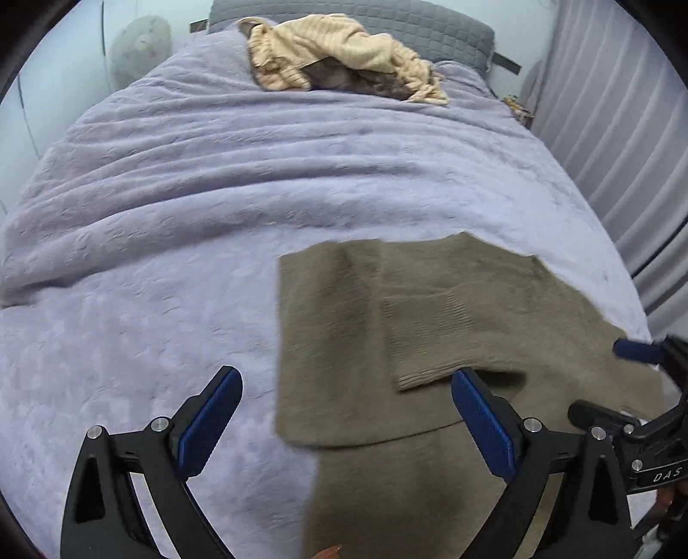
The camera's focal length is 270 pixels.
Measured point to point, the spot at (368, 188) and the bed at (214, 193) are 7.1 in apart.
The z-distance from the camera to the bed at (214, 193) is 9.8 in.
Seen from the camera, the spot at (335, 398) lies at a depth of 7.2 in.
The spot at (406, 128) sits 18.2 in from the camera.
Looking at the spot at (265, 441) and the spot at (368, 188), the camera sits closer to the spot at (265, 441).
The segment joining the spot at (335, 398) and the spot at (406, 128) has a length of 20.4 in.
The z-distance from the camera to the spot at (503, 246) is 11.9 in.
